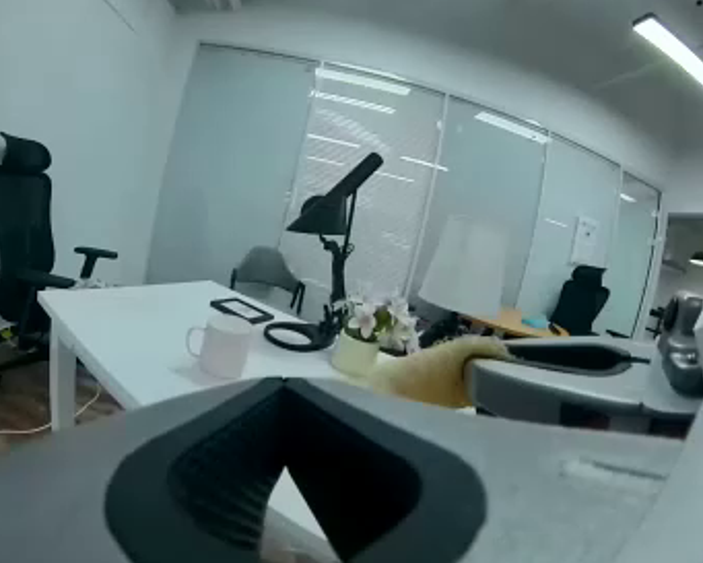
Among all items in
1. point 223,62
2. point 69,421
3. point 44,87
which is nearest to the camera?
point 69,421

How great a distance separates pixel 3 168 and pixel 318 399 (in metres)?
1.58

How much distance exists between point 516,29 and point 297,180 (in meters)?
2.40

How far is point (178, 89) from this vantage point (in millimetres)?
1937

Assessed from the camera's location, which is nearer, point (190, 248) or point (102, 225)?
point (102, 225)

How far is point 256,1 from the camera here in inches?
73.47

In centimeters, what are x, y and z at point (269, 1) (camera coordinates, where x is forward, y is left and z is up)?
(188.2, 57.6, 232.0)

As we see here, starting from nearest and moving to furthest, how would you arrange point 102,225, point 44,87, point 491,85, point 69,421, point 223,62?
point 69,421 → point 44,87 → point 102,225 → point 223,62 → point 491,85

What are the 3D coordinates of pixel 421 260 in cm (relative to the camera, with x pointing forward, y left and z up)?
(251.9, -55.8, 15.6)

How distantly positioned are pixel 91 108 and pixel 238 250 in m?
1.47

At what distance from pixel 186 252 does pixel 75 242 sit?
0.88 metres

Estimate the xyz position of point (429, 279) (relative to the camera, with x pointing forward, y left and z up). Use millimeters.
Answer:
(620, -152, 2)

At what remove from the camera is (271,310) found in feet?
3.01

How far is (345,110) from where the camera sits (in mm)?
2205

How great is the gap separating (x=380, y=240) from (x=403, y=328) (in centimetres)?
183.0

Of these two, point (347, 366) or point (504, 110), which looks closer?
point (347, 366)

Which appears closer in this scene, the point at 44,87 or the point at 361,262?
the point at 44,87

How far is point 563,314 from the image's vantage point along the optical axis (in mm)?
2447

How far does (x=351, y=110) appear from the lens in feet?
7.25

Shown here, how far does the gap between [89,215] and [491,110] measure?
321.1cm

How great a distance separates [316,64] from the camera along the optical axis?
6.873 ft

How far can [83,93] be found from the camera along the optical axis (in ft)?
3.76

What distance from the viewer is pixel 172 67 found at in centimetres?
188.1
